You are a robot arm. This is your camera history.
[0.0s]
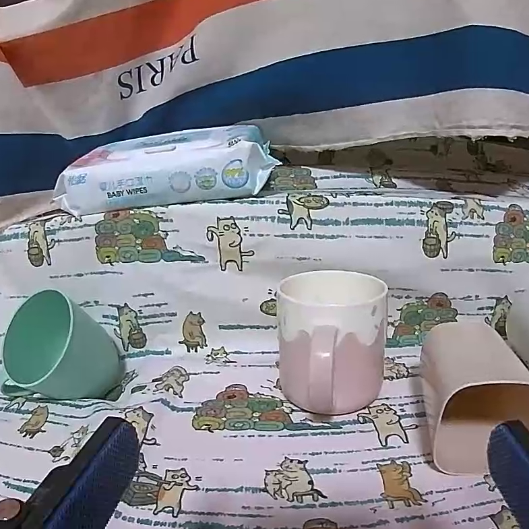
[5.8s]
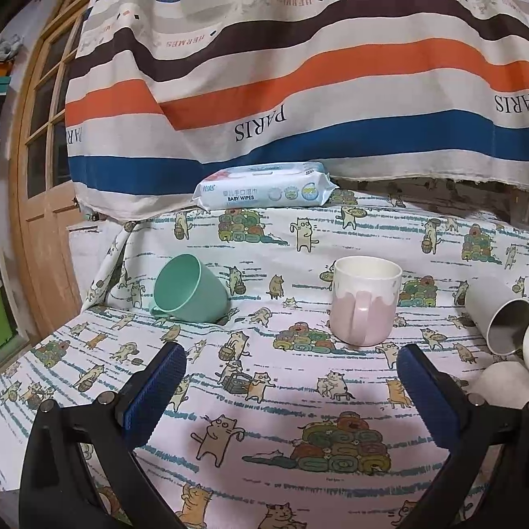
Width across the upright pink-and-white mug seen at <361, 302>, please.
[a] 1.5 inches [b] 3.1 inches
[b]

